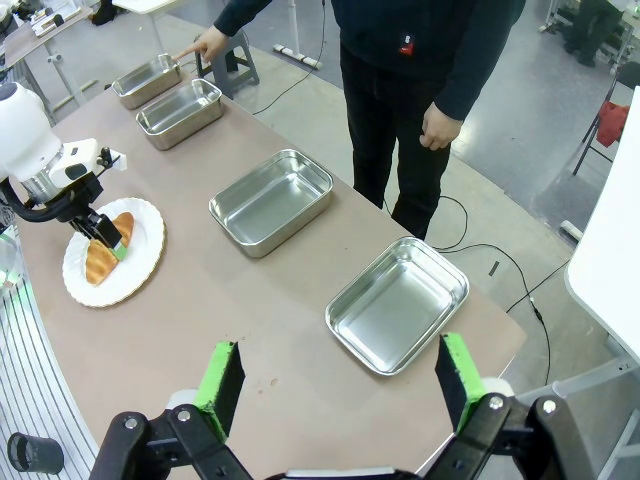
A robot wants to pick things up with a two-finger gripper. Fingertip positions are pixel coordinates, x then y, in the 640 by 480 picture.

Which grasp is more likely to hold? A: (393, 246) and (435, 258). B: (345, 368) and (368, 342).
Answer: B

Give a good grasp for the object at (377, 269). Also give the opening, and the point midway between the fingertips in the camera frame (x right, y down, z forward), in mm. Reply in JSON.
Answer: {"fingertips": [[366, 255], [394, 279]], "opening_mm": 54, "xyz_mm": [86, 29, 520]}

